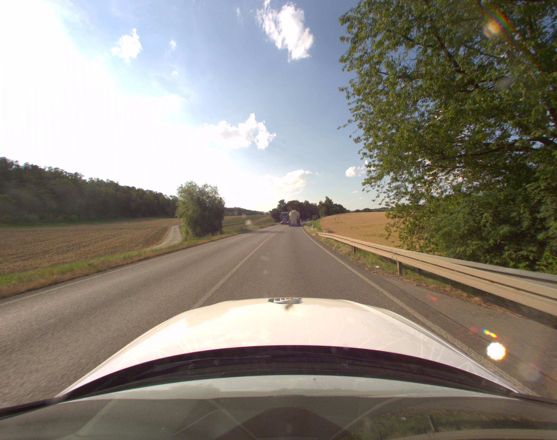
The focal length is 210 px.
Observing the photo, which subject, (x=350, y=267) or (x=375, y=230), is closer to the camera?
(x=350, y=267)

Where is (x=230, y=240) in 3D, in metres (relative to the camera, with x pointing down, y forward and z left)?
(1.71, 16.33, 4.08)

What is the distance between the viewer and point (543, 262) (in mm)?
5006

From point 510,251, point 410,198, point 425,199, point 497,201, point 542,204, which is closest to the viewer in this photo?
point 542,204

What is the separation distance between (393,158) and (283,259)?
18.5 ft

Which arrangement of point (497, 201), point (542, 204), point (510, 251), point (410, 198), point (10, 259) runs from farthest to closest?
1. point (10, 259)
2. point (410, 198)
3. point (497, 201)
4. point (510, 251)
5. point (542, 204)

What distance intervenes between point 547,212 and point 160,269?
10412 mm

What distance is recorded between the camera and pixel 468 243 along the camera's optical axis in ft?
20.6

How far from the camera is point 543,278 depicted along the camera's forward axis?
382 centimetres

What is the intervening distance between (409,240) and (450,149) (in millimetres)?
7071

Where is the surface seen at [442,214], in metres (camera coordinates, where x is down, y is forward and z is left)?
(-0.16, 7.61, -5.83)

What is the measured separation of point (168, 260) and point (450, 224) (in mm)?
9983

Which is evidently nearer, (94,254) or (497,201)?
(497,201)

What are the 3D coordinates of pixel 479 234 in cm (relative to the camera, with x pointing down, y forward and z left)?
(42, 581, -550)

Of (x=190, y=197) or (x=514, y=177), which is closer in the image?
(x=514, y=177)

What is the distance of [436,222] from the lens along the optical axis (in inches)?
268

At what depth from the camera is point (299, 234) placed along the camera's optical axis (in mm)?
21871

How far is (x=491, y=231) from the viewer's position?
5567mm

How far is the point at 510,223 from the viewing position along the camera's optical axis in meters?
5.73

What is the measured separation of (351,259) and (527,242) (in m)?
4.69

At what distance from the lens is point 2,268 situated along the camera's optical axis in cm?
1831

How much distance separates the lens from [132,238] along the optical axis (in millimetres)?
44755

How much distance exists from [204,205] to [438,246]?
1118 inches
